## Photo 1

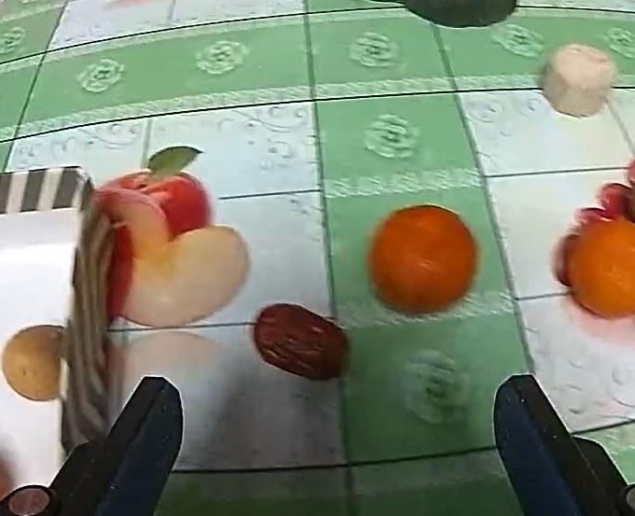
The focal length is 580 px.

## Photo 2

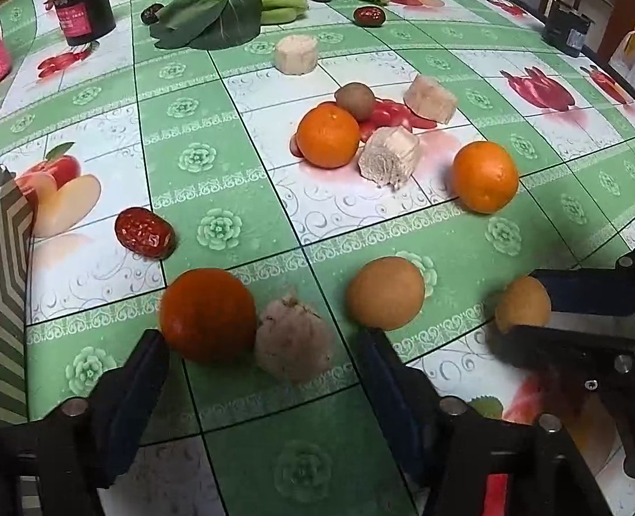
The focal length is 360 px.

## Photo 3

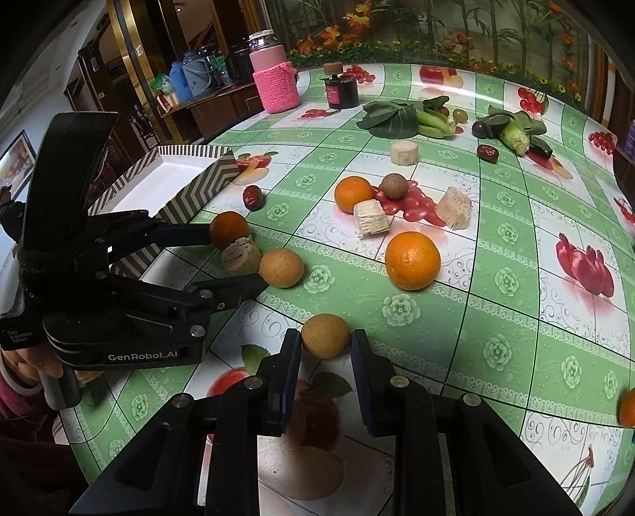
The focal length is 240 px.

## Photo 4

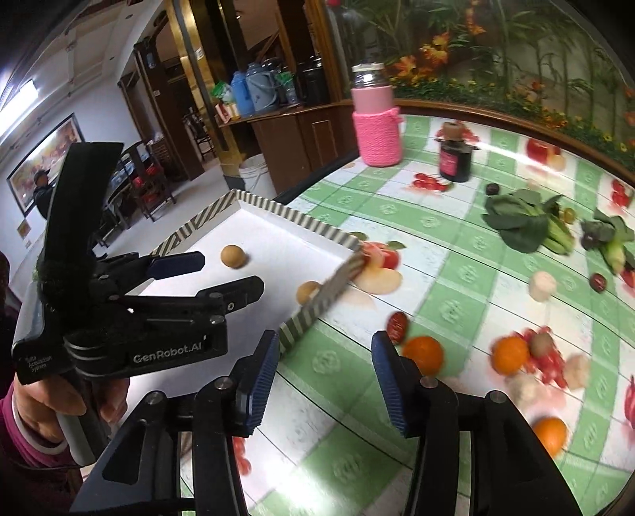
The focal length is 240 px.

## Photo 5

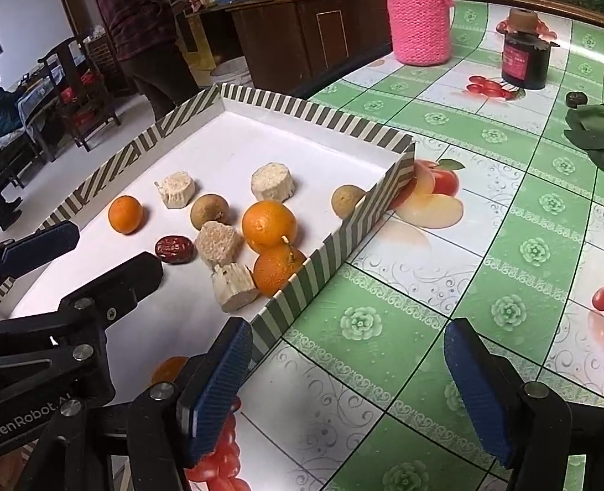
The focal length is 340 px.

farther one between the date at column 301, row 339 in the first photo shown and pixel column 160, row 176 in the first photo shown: pixel column 160, row 176 in the first photo shown
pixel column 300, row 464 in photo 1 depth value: 155 mm
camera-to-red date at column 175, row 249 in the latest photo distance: 220 mm
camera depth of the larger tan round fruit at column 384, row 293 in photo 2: 118 mm
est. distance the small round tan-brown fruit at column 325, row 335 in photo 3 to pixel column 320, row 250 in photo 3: 79 mm
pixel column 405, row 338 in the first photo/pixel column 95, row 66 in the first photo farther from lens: pixel column 95, row 66 in the first photo
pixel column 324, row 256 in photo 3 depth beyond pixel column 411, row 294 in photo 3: 28 mm
